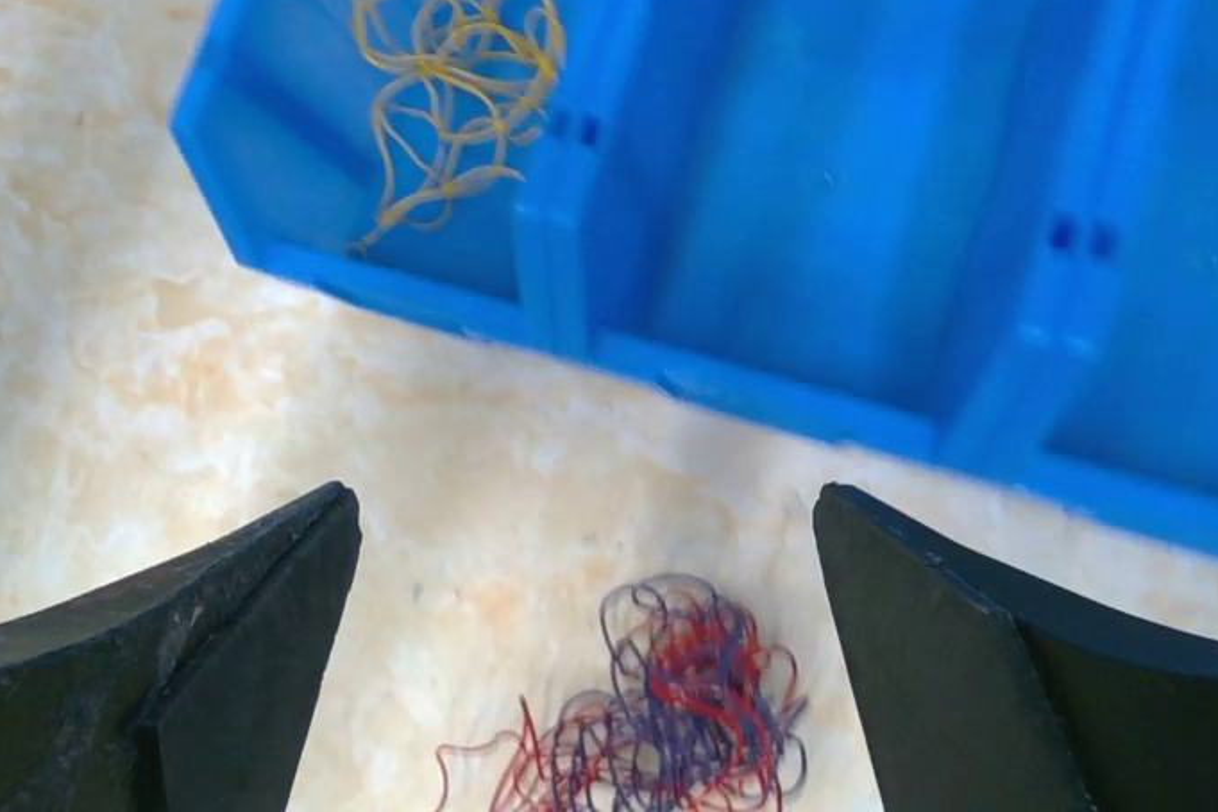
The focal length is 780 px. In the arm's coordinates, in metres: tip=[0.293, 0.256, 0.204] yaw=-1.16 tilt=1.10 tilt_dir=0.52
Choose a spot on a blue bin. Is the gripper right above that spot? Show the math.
Blue bin: pixel (939, 199)
Going straight down, the gripper lands at: (694, 529)
Gap right in the picture ≈ 0.109 m
Gap up in the picture ≈ 0.137 m
Picture right, in the arm's axes = (cos(yaw), sin(yaw)) = (cos(-1.16), sin(-1.16)) = (0.399, -0.917)
Picture up, in the arm's axes = (-sin(yaw), cos(yaw)) = (0.917, 0.399)
Move = gap right × picture right + gap up × picture up = 0.109 × (0.399, -0.917) + 0.137 × (0.917, 0.399) = (0.169, -0.045) m
Target = tip + move = (0.293, 0.256) + (0.169, -0.045) = (0.462, 0.211) m
Distance to move = √(0.169² + (-0.045)²) = 0.175 m
Lined up (within 0.02 m)? 0.175 ≥ 0.02, so no
